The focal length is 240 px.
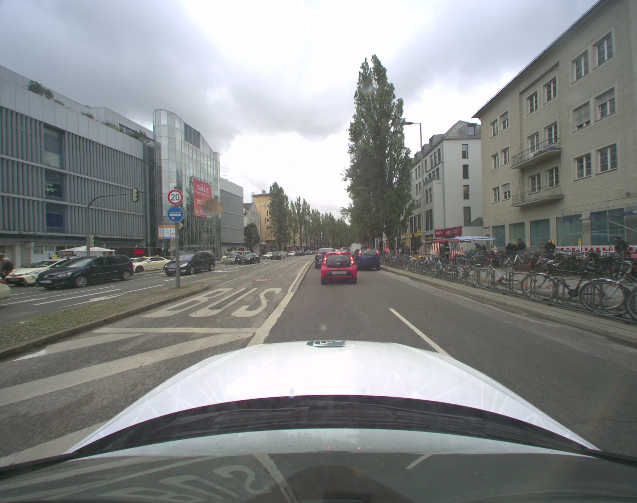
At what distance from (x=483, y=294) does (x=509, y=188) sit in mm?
25920

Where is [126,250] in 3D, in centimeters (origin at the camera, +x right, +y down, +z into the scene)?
(-2716, 11, 3302)

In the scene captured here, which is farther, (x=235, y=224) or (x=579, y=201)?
(x=235, y=224)

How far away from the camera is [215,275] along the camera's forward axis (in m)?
16.1

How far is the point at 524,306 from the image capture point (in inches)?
223

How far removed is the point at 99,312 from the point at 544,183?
31771 mm

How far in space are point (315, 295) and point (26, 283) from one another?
9737 mm

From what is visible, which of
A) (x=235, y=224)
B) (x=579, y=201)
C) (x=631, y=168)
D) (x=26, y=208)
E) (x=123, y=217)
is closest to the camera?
(x=631, y=168)

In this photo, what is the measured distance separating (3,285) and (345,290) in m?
10.9

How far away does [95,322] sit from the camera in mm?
4791

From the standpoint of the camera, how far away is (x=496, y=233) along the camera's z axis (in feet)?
93.5

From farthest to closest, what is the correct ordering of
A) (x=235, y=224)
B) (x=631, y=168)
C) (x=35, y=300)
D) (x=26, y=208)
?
(x=235, y=224) → (x=26, y=208) → (x=631, y=168) → (x=35, y=300)

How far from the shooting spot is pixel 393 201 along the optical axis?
32907 mm

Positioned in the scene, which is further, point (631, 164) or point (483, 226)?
point (483, 226)

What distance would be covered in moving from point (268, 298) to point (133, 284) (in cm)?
1006

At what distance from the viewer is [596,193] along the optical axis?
1774cm

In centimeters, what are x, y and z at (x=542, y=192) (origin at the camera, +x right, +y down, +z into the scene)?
(2070, -535, 2253)

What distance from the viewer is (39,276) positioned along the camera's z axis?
46.7ft

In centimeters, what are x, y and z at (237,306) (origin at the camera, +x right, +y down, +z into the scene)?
(-235, 153, 657)

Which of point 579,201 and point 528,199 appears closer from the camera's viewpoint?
point 579,201

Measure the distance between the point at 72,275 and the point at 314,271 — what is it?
514 inches

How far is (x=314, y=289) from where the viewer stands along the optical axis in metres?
9.24

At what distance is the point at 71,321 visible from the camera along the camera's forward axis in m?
4.93
